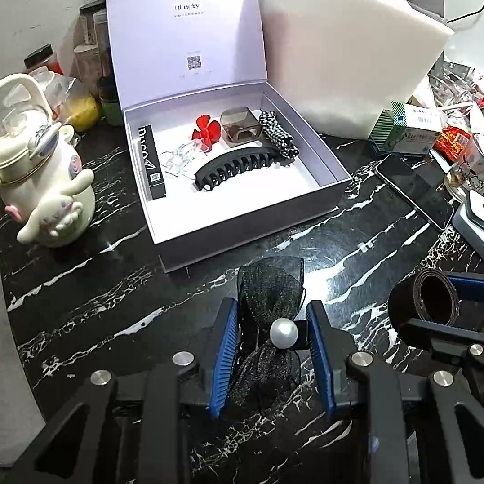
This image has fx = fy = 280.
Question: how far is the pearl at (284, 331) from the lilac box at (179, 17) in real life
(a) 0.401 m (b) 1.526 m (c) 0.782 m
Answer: a

